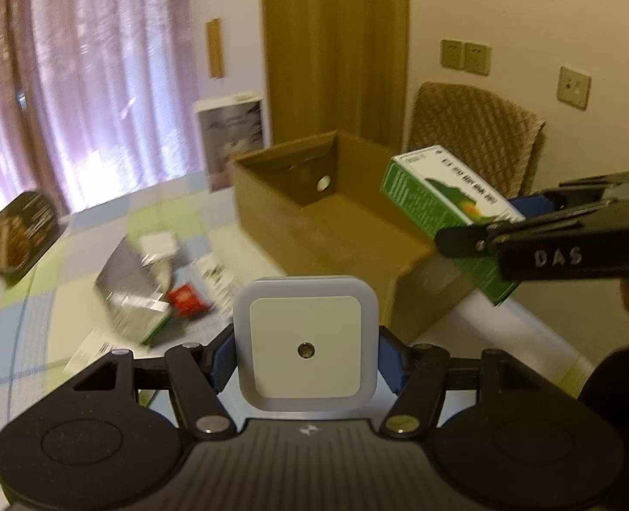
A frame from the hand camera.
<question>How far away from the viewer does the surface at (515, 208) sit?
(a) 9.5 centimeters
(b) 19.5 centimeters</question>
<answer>b</answer>
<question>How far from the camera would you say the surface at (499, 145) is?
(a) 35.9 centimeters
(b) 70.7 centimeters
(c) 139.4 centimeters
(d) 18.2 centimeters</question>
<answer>b</answer>
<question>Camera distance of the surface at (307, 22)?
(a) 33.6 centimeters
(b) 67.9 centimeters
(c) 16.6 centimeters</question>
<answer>b</answer>
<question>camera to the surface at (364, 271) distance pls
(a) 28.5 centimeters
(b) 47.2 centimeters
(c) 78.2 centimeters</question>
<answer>a</answer>
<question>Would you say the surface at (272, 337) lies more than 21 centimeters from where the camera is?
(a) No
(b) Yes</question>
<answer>a</answer>
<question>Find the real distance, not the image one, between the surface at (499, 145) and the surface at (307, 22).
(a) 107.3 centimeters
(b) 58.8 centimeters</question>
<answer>b</answer>
